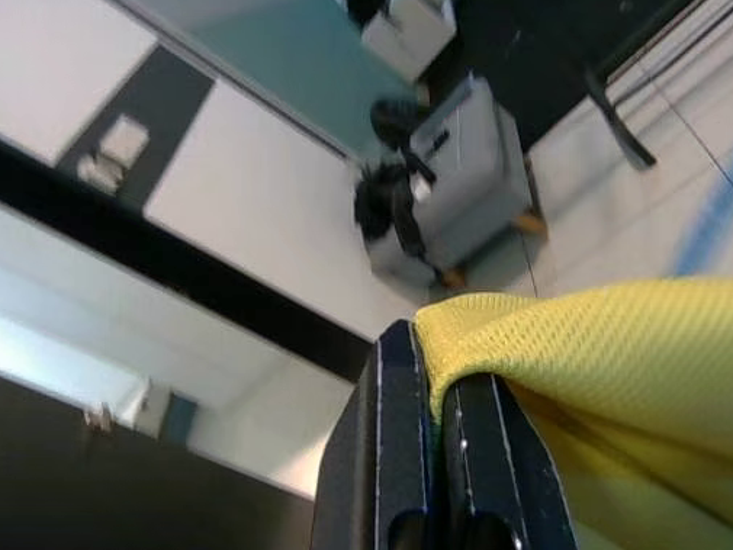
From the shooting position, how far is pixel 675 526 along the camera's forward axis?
97 mm

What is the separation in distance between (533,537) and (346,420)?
2.7cm

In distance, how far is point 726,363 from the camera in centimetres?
7.9

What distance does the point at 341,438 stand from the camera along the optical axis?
77 mm

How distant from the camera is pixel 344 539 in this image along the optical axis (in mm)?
65

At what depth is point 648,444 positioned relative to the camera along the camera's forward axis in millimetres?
92

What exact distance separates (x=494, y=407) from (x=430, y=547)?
0.019 m

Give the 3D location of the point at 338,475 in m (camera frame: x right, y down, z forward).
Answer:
(-0.003, 0.024, 0.072)

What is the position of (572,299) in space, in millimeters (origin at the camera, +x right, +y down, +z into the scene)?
(31, 4, 87)

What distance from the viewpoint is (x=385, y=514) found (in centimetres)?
6.6

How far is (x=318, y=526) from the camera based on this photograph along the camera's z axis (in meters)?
0.069

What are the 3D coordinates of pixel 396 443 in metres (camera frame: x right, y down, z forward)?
(0.004, 0.021, 0.073)

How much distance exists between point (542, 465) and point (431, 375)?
0.019 meters

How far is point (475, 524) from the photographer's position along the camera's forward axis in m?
0.067

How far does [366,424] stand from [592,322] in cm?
3.4

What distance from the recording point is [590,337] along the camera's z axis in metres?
0.081
